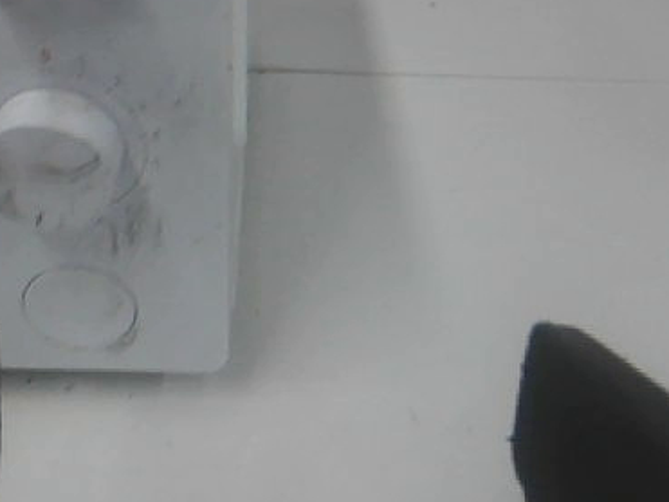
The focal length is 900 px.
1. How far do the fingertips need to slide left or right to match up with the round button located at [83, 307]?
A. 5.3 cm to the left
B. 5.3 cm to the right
A. 5.3 cm to the left
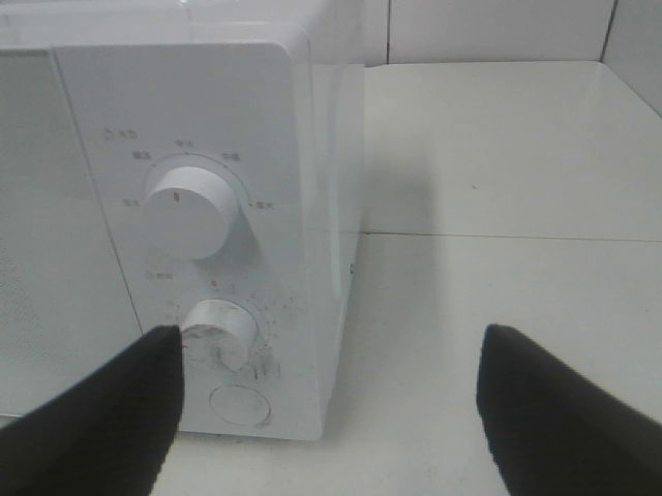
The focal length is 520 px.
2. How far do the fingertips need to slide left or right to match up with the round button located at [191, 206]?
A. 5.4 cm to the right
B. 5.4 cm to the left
B. 5.4 cm to the left
